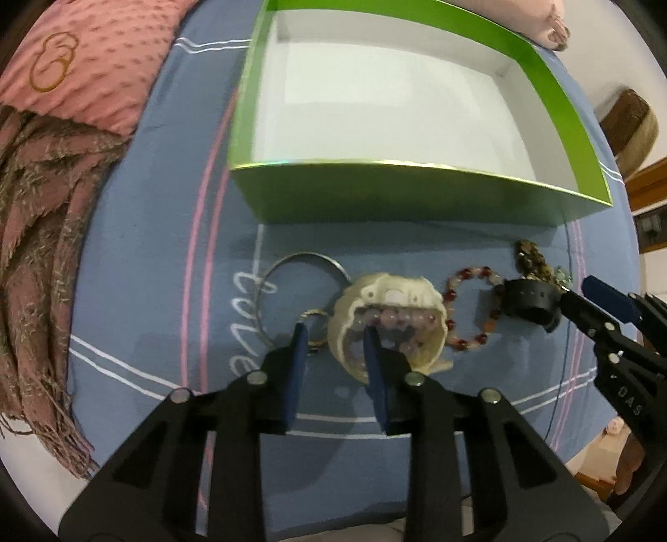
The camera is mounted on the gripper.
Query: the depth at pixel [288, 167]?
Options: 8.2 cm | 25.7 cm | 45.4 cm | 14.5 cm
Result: 8.2 cm
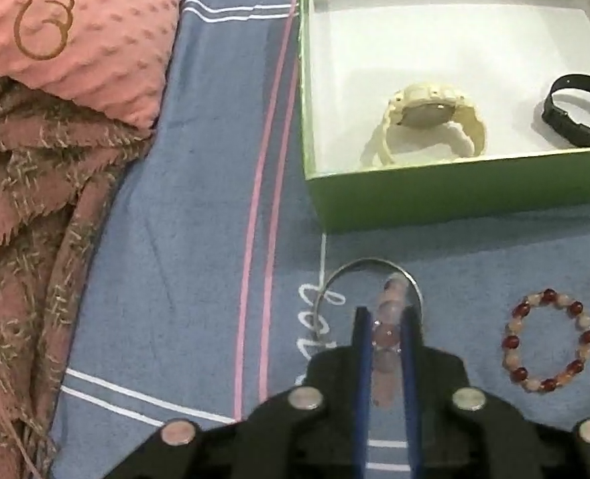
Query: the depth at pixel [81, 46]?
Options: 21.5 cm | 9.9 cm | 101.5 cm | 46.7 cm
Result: 21.5 cm
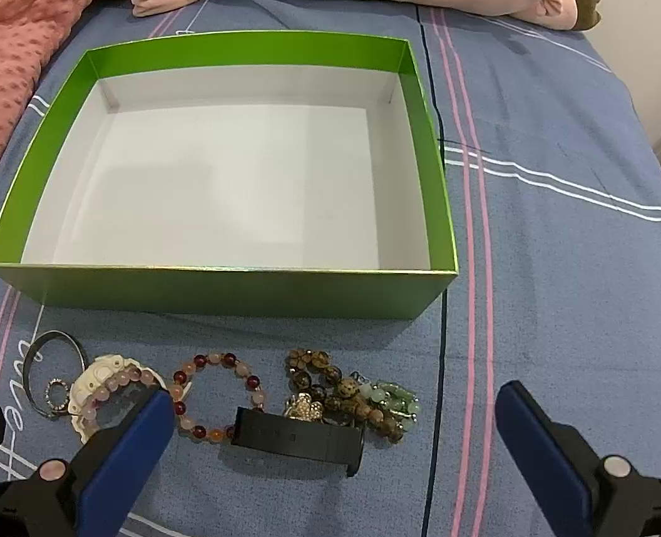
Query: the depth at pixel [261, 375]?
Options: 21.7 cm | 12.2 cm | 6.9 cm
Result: 21.7 cm
